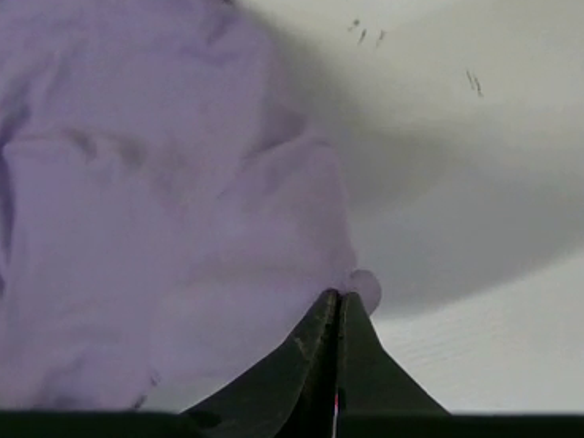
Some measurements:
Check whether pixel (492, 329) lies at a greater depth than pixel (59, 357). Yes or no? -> no
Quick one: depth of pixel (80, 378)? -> Close to 47.5 cm.
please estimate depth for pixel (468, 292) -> 42.5 cm.
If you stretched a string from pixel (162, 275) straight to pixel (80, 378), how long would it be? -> 10.9 cm or so.
